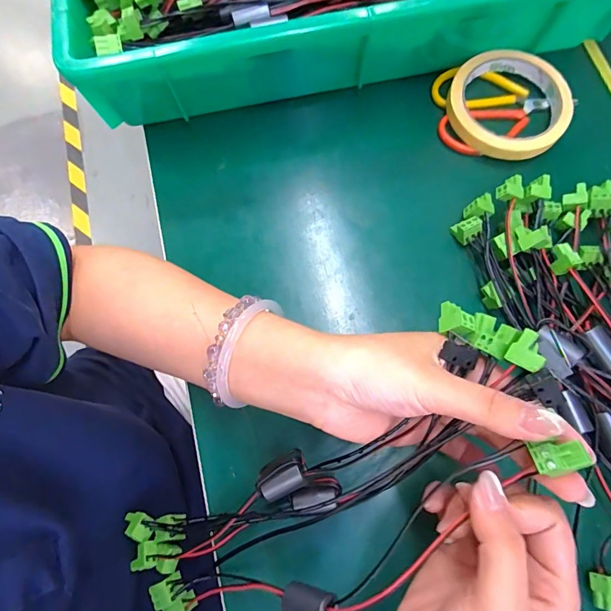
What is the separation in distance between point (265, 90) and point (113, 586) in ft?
1.257

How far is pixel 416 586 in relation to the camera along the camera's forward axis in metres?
0.212

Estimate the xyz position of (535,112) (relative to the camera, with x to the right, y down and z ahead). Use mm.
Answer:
(192, -161, 337)

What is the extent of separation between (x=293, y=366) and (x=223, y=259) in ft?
0.474

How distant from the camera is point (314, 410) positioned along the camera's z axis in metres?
0.206

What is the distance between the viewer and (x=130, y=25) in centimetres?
29.1

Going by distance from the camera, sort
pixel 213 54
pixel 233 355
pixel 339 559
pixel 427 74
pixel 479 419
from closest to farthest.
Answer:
pixel 479 419 → pixel 233 355 → pixel 339 559 → pixel 213 54 → pixel 427 74

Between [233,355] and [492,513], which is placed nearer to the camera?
[492,513]

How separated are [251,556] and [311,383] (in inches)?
5.62

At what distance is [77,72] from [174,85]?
66 mm

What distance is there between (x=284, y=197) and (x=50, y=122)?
1.520 meters

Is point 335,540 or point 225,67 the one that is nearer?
point 335,540

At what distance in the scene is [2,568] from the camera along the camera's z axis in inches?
7.40

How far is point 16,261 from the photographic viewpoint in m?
0.224

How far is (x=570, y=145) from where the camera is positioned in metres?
0.345

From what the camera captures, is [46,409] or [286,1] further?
[286,1]

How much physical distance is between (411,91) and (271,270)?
19.9 cm

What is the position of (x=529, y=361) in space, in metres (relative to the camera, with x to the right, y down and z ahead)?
(0.103, 0.026, 0.186)

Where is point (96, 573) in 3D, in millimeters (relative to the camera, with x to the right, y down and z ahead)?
(-131, 168, 254)

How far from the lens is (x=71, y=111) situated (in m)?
1.421

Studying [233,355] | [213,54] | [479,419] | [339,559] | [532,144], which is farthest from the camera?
[532,144]

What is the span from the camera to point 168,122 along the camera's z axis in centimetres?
34.8

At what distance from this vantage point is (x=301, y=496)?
0.826 ft
